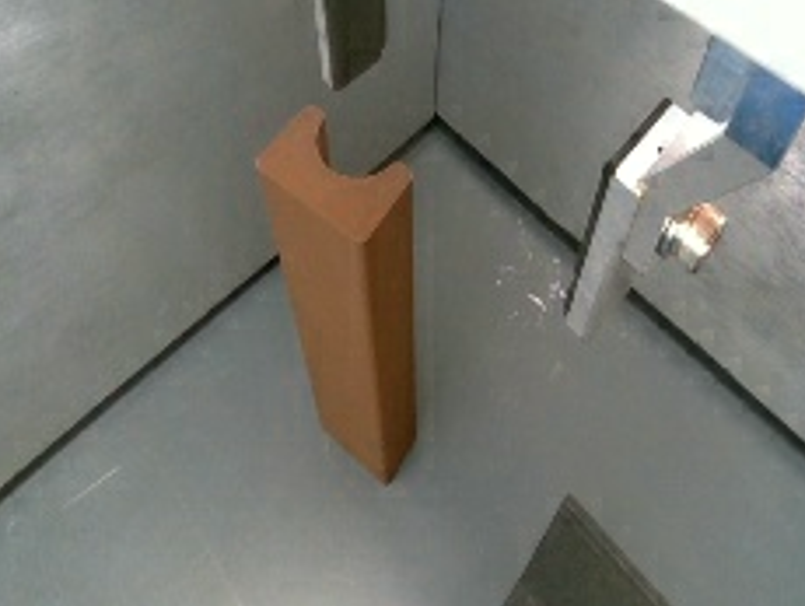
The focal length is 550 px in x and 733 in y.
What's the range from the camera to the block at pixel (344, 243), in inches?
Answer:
Depth: 6.8 in.
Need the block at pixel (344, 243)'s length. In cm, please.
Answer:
Best guess, 14.8 cm.
